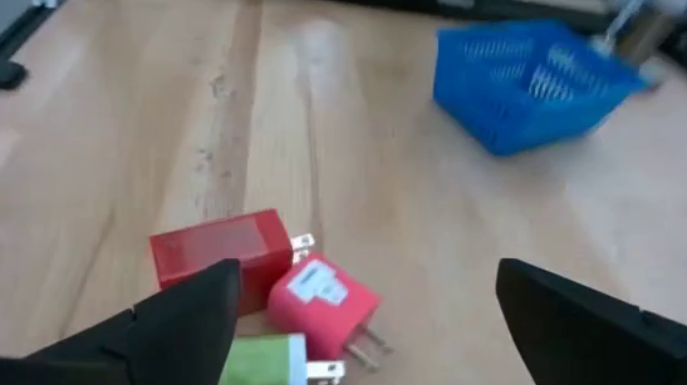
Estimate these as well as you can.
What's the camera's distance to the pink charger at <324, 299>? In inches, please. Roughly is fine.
Its depth is about 7 in.
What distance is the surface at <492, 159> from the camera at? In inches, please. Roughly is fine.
About 13 in from the camera.
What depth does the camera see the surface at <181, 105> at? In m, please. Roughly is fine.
0.30 m from the camera.
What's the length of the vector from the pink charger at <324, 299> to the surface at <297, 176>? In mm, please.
I'd say 116 mm.
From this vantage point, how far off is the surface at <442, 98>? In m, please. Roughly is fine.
The camera is 0.36 m from the surface at <442, 98>.
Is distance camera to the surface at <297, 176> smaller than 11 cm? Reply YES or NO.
NO
